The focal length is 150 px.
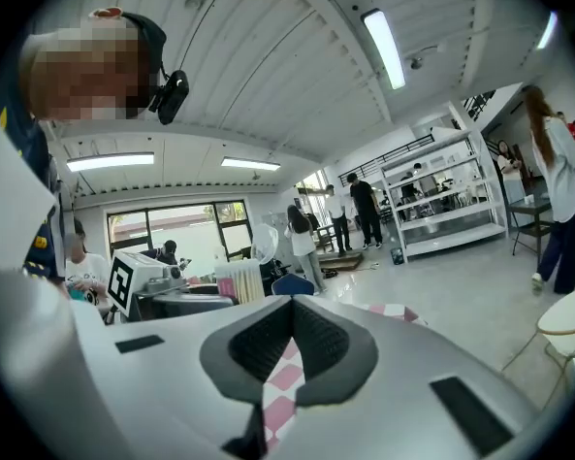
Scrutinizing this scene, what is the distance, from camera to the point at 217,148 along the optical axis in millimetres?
2244

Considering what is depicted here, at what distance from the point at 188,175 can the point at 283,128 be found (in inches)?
85.66

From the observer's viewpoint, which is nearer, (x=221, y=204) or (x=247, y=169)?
(x=247, y=169)

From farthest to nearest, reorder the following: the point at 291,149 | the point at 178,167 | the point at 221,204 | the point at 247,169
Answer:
the point at 221,204 > the point at 247,169 > the point at 291,149 > the point at 178,167

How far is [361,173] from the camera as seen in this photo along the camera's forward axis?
7.138 meters

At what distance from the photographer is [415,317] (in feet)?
1.221

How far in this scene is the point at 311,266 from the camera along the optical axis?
2.488m

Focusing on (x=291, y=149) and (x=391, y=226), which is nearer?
(x=291, y=149)

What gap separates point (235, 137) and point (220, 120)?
14.46 inches

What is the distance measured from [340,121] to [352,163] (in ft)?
18.676

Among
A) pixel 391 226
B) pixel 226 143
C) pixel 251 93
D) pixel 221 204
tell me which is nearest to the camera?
pixel 251 93

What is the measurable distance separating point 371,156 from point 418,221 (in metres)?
6.094

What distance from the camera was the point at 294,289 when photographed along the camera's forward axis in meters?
1.178

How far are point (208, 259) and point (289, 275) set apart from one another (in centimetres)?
297.1

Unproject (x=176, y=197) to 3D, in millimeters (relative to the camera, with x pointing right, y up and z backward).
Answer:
(-2613, 744, -2961)

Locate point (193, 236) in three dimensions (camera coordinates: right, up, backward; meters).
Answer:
(-2.325, -0.167, -3.291)

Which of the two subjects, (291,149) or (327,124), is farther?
(291,149)

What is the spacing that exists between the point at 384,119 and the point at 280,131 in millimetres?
2292

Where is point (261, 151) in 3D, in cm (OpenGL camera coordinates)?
(-54.6, 159.2, -274.9)

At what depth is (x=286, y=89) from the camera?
56.69 inches

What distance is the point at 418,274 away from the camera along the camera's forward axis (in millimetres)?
1704

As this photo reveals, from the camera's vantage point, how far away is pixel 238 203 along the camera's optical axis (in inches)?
167.58

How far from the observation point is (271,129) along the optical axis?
2.180 metres
